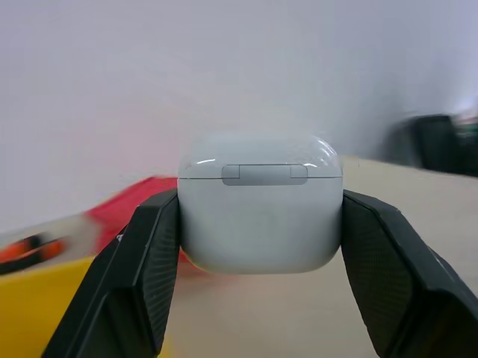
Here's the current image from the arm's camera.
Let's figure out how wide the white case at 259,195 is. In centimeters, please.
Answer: Something like 4.9 cm.
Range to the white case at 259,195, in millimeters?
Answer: About 87 mm.
